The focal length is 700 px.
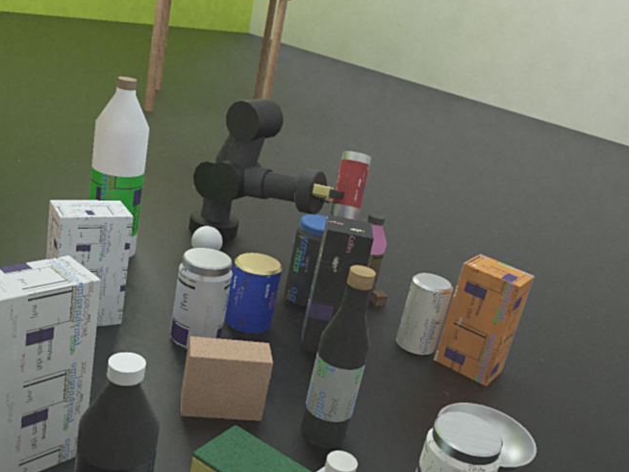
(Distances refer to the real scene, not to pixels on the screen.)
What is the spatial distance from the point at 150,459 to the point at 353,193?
729 millimetres

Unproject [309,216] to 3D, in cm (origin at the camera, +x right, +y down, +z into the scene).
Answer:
(-0.9, -3.3, 120.1)

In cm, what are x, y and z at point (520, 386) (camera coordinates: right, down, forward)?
(32.8, 24.0, 110.3)

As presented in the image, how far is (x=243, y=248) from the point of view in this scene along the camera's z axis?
1401mm

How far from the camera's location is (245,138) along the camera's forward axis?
51.40 inches

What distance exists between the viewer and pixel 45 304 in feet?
2.158

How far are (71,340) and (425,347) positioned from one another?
0.604 m

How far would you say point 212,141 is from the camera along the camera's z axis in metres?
2.123

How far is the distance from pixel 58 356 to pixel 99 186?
0.549 meters

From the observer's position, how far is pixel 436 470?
70.5 cm

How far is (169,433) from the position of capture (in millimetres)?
831

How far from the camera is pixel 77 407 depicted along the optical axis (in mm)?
736

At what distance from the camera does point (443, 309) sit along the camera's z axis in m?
1.106

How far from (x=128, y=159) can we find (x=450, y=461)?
0.748 meters

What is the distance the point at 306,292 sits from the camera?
1.192 m

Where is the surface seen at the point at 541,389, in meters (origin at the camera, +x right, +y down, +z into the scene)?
(0.364, 0.246, 1.108)
